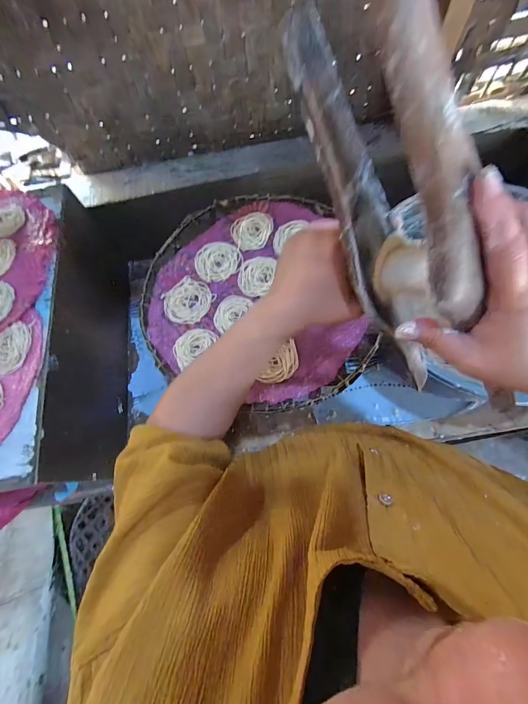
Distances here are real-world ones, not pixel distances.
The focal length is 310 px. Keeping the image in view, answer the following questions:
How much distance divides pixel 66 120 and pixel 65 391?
24.03 inches

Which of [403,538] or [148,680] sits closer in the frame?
[148,680]

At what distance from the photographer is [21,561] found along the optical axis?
1.088 m

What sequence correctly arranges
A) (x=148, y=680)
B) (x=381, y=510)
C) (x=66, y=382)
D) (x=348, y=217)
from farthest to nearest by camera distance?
(x=66, y=382), (x=381, y=510), (x=348, y=217), (x=148, y=680)

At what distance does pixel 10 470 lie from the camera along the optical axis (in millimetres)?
396

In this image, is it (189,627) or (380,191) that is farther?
(380,191)

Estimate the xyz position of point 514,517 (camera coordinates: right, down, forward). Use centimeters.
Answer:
(18.2, 12.0, 22.5)

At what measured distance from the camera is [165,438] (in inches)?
11.53

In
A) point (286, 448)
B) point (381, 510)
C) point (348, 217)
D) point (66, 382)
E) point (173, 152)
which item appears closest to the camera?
point (348, 217)

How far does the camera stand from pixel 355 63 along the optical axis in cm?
63.8

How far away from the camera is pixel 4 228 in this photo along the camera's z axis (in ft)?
1.760

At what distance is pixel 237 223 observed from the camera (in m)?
0.544

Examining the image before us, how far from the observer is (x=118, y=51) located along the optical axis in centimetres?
56.8

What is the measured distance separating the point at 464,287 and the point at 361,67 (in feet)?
2.409

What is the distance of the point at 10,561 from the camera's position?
3.473ft

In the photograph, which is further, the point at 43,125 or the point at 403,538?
the point at 43,125

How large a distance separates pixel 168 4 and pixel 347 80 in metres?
0.367

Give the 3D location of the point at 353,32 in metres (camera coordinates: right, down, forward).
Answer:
(0.173, -0.616, 0.597)

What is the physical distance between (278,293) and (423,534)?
21.2 cm

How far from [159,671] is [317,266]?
257 mm

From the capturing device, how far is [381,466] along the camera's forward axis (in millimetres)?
285

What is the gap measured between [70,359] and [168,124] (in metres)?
0.577

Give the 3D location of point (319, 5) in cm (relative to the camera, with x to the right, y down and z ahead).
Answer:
(9.6, -59.5, 53.2)
